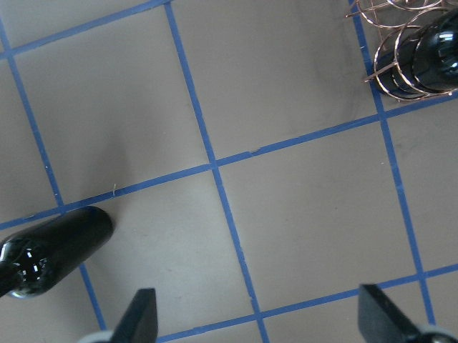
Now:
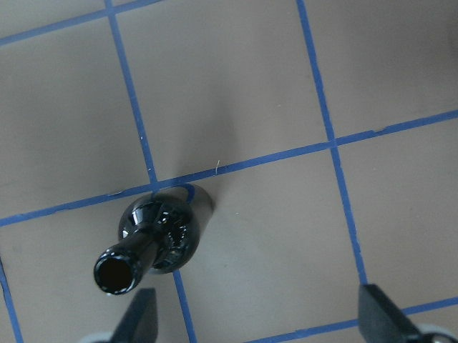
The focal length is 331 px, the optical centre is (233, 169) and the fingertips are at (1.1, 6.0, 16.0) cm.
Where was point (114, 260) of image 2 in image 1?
out of view
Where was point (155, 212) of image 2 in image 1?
[19, 249]
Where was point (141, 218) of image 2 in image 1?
[6, 254]
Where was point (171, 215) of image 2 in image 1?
[34, 251]
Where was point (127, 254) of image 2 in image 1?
out of view
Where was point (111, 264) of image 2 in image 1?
out of view
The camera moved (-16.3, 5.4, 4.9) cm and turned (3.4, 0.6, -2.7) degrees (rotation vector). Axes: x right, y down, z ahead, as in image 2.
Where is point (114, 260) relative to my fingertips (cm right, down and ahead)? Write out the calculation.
Same point in image 1: out of view, so can't triangulate
Estimated depth ≈ 19.8 cm
Right of the camera = (x − centre x) × depth / focal length = (114 − 233) × 19.8 / 331 = -7.1 cm
Down from the camera = (y − centre y) × depth / focal length = (260 − 169) × 19.8 / 331 = 5.4 cm
Offset = (right, down, depth) − fingertips = (-7.1, 5.4, 19.8) − (1.1, 6.0, 16.0) = (-8.2, -0.6, 3.8) cm
Between the fingers? no
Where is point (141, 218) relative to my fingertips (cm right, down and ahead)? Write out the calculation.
Same point in image 1: (6, 254)
Lens distortion: small
With the camera's turn undone = (6, 254) rotated by (-3.4, -0.6, 2.7) degrees = (-7, 265)
Shift in x = -7 − 141 = -148 px
Pixels from centre = -7 − 233 = -240 px
Depth = (focal length × move right − pixels from centre × move ahead) / shift = (331 × (-16.3) − (-240) × 4.9) / (-148) = (-5395.3 − (-1176)) / (-148) = -4219.3 / (-148) = 28.5 cm
Right of the camera = (x − centre x) × depth / focal length = (141 − 233) × 28.5 / 331 = -7.9 cm
Down from the camera = (y − centre y) × depth / focal length = (218 − 169) × 28.5 / 331 = 4.2 cm
Offset = (right, down, depth) − fingertips = (-7.9, 4.2, 28.5) − (1.1, 6.0, 16.0) = (-9.0, -1.8, 12.5) cm
Between the fingers? no
